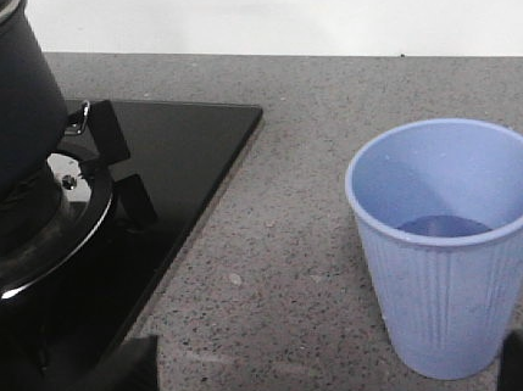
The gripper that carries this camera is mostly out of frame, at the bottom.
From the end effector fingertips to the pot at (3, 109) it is 29.0 centimetres.
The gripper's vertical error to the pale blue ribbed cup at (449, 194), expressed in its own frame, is 2.2 centimetres down.
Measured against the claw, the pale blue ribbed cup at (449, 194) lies right.
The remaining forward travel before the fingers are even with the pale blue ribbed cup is 17.6 centimetres.
